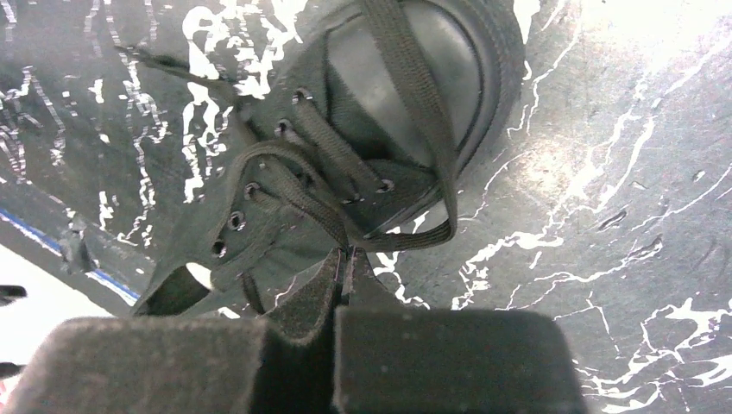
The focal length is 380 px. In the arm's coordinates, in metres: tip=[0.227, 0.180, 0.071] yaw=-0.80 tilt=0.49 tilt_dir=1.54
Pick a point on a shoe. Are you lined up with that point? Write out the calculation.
Shoe: pixel (392, 95)
Spot straight below the gripper: (363, 230)
Gap right in the picture ≈ 0.013 m
Gap up in the picture ≈ 0.061 m
Picture right, in the arm's axes = (cos(yaw), sin(yaw)) = (cos(-0.80), sin(-0.80)) = (0.697, -0.717)
Picture up, in the arm's axes = (-sin(yaw), cos(yaw)) = (0.717, 0.697)
Move = gap right × picture right + gap up × picture up = 0.013 × (0.697, -0.717) + 0.061 × (0.717, 0.697) = (0.053, 0.033) m
New position = tip + move = (0.227, 0.180) + (0.053, 0.033) = (0.280, 0.213) m
Distance to move = √(0.053² + 0.033²) = 0.062 m
Lined up (within 0.02 m)? 0.062 ≥ 0.02, so no
